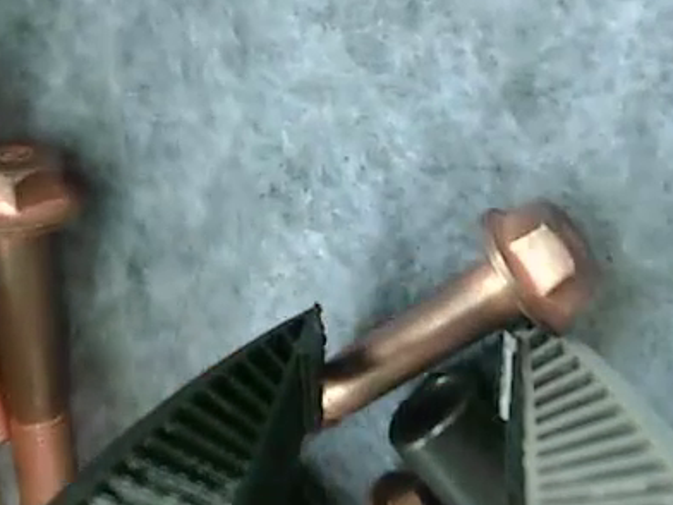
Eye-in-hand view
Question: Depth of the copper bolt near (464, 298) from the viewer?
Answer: Roughly 4.5 inches.

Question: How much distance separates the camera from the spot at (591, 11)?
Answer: The camera is 4.1 inches from the spot at (591, 11).

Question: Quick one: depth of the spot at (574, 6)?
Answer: Maybe 4.1 inches.

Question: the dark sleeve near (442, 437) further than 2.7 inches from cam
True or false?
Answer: true

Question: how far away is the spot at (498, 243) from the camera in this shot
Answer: Estimated at 4.4 inches.

